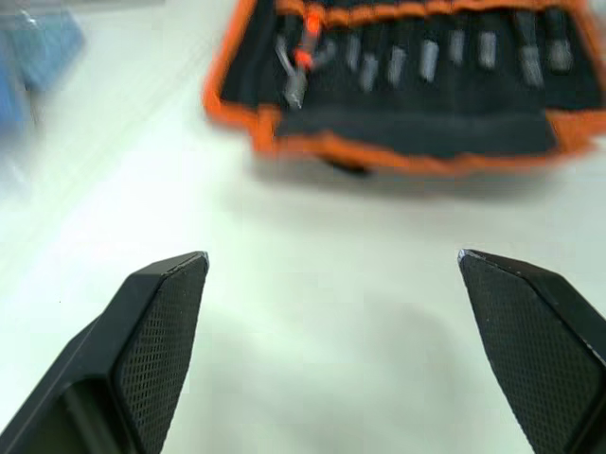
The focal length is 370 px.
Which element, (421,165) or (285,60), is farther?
(285,60)

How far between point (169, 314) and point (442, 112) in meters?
0.163

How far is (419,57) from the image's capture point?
0.664 feet

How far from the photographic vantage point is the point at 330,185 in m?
0.180

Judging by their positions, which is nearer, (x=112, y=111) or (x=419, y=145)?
(x=419, y=145)

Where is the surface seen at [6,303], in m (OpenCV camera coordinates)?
(-0.149, 0.038, 0.183)

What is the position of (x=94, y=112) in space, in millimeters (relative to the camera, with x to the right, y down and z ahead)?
(-147, -81, 258)

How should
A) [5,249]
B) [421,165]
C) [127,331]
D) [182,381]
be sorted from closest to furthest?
[127,331]
[182,381]
[421,165]
[5,249]

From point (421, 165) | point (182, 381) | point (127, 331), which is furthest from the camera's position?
point (421, 165)

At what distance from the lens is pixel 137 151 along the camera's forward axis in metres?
0.225

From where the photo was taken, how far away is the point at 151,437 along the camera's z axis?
6.6 cm

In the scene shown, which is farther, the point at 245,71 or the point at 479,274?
the point at 245,71

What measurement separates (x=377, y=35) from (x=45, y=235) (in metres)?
0.223

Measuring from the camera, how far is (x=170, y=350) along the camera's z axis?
0.245 feet

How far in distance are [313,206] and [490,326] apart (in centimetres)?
10.2

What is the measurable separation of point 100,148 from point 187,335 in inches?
7.66

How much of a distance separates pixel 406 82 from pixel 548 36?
79 millimetres

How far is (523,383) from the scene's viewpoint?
74 mm

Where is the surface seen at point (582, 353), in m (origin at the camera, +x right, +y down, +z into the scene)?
(0.045, 0.020, 0.058)

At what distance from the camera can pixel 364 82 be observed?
0.666 ft

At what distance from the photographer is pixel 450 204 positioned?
16.2 cm

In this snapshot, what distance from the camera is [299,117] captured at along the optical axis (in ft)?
0.592

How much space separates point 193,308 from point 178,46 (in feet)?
0.826
